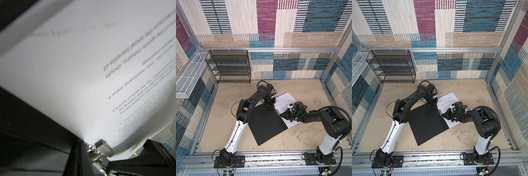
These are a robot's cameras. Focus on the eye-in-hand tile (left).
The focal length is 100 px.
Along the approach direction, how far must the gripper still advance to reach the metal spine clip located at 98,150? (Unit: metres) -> Still 0.019 metres.
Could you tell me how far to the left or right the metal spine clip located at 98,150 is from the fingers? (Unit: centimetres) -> Something like 2.3 centimetres right.
